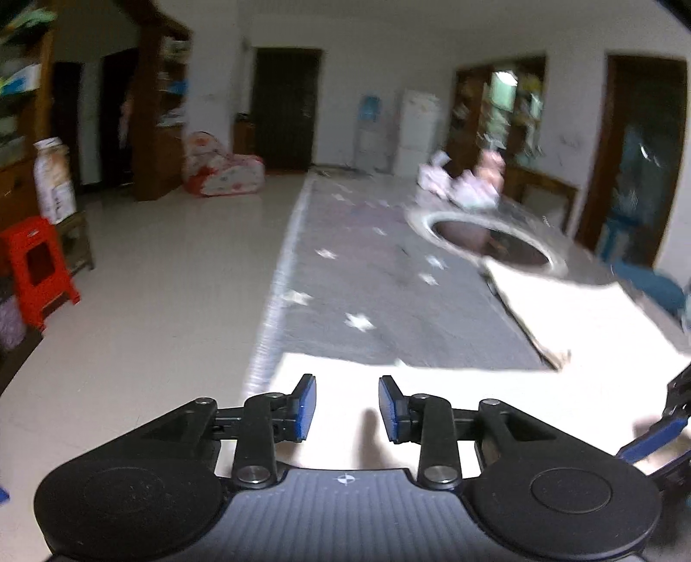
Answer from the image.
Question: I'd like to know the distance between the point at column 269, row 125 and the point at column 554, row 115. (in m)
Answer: 3.75

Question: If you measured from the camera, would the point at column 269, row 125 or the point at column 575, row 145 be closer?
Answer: point at column 575, row 145

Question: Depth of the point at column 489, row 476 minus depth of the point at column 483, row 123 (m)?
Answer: -3.75

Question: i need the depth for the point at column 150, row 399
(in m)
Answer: 0.93

